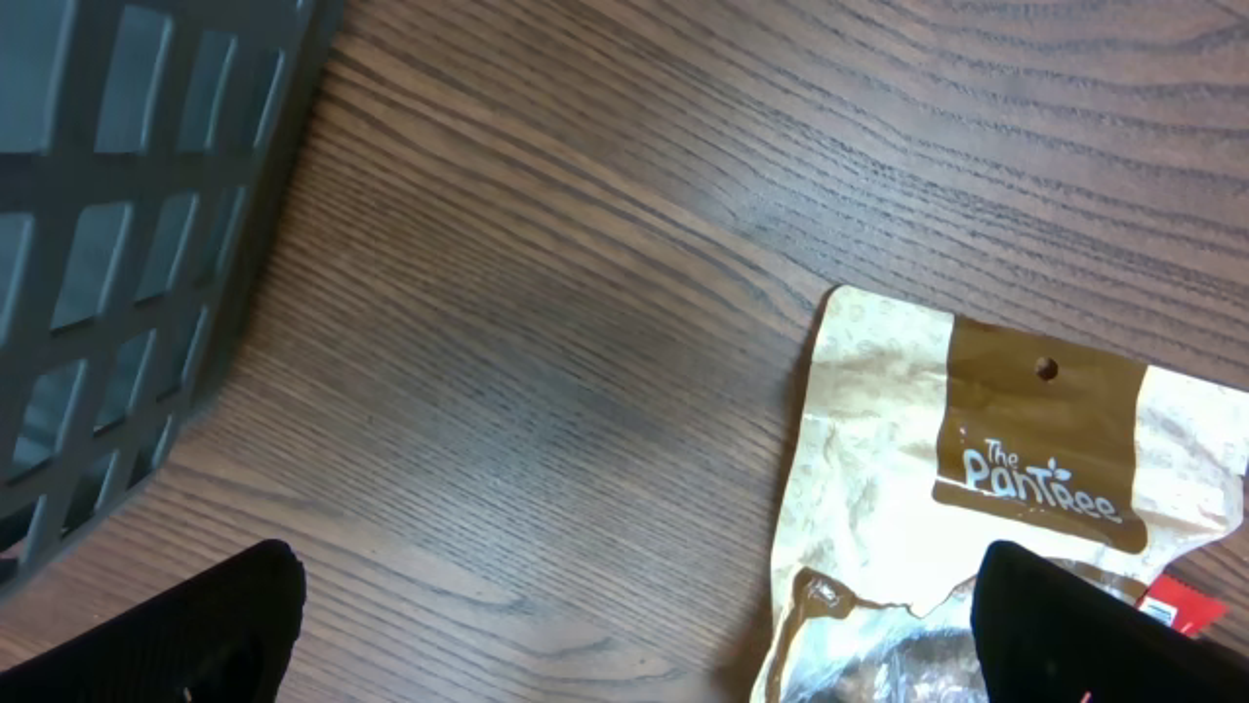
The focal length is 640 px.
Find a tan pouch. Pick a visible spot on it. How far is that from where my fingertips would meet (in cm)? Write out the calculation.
Where the fingertips would meet: pixel (621, 578), depth ≈ 9.5 cm
Tan pouch: pixel (990, 432), depth ≈ 20.5 cm
Ahead = object depth - fingertip depth = 20.5 - 9.5 = 11.0 cm
Right of the fingertips ≈ 11.9 cm
Down from the fingertips ≈ -0.8 cm
Total distance = √(ahead² + right² + down²) = √(11.0² + 11.9² + (-0.8)²) = 16.2 cm
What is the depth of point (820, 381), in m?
0.209
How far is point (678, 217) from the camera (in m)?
0.211
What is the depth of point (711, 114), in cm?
20.2
